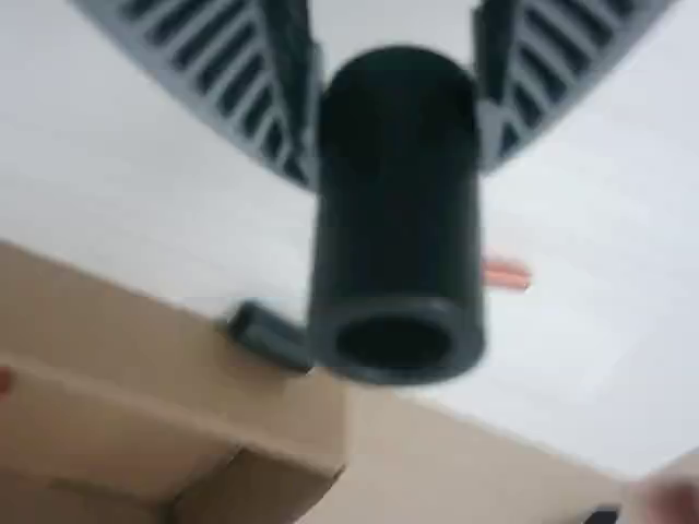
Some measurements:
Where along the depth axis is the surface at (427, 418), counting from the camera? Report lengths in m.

about 0.275 m

